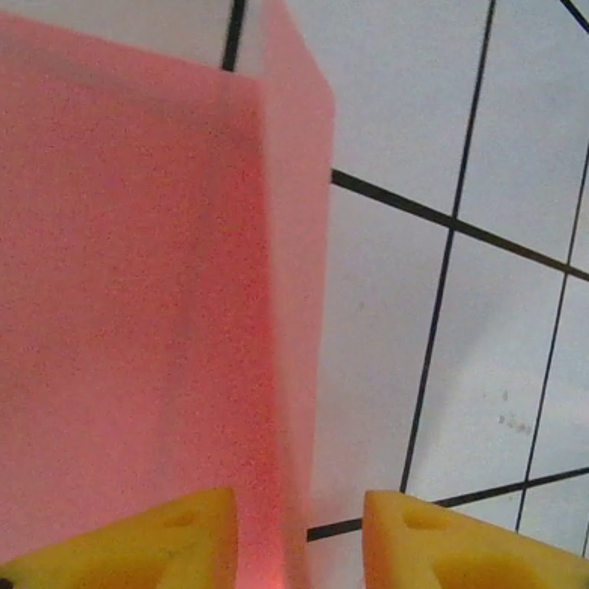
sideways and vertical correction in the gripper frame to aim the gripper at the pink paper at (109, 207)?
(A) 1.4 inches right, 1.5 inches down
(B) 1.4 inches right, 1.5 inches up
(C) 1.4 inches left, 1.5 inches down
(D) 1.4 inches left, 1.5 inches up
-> D
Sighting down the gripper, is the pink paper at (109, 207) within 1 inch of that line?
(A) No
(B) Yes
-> A
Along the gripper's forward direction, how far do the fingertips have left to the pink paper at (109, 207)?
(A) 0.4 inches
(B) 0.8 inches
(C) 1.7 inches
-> C
